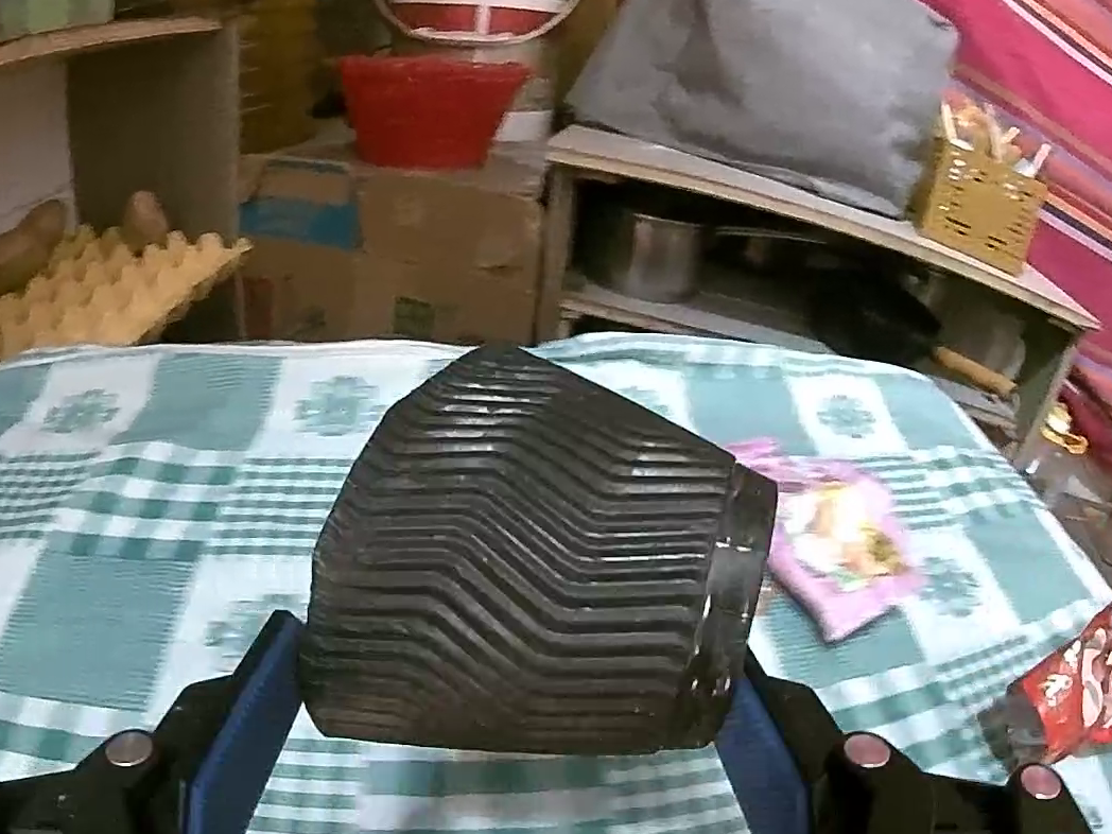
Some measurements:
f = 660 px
Which half of the photo would you search to find the part of the egg tray near (98, 289), right or left?
A. right B. left
B
To slide the egg tray near (98, 289) away from the centre of the photo, which side of it should I push, right or left?
A. right B. left
A
